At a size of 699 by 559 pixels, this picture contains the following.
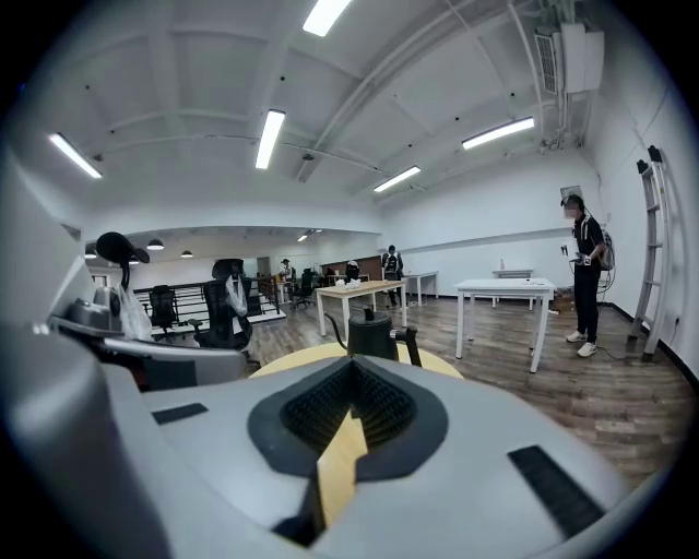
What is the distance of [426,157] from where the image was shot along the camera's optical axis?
3.24m

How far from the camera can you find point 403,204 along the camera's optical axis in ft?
16.37

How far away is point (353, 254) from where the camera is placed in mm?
6711

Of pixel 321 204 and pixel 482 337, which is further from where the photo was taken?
pixel 321 204

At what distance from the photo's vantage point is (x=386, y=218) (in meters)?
5.61

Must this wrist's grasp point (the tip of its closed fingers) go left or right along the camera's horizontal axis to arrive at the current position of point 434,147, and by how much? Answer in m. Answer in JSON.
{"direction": "right", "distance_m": 1.843}

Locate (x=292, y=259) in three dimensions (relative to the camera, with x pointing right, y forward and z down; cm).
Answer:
(-240.3, 649.1, -64.9)

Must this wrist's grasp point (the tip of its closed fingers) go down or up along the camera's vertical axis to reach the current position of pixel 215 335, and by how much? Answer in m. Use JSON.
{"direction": "down", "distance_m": 0.562}

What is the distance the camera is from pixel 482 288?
4.297 ft

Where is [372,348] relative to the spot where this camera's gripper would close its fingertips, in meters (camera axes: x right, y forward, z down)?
(0.060, 0.265, 0.123)

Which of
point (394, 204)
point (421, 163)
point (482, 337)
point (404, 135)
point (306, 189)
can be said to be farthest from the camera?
point (394, 204)

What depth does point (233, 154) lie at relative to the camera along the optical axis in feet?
8.70

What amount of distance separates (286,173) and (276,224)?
4.666ft

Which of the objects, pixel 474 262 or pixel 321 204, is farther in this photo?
pixel 321 204

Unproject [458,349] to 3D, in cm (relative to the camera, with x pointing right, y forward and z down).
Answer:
(118.3, 153.7, 82.7)

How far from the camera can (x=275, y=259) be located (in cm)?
625.0

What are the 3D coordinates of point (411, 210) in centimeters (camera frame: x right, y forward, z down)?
(189.3, 480.2, -204.3)

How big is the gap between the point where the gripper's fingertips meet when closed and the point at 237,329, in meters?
1.88

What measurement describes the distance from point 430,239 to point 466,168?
6.953 ft

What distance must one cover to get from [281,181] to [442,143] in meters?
3.98

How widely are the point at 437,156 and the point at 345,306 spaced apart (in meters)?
3.98

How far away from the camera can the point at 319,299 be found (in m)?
2.71

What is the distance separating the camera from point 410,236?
494.4 centimetres

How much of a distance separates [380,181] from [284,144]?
280.8 centimetres

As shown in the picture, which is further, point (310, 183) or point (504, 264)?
point (310, 183)

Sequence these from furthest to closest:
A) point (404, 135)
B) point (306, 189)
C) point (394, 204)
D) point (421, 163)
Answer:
point (394, 204) > point (306, 189) > point (421, 163) > point (404, 135)

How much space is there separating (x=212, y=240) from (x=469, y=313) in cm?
800.5
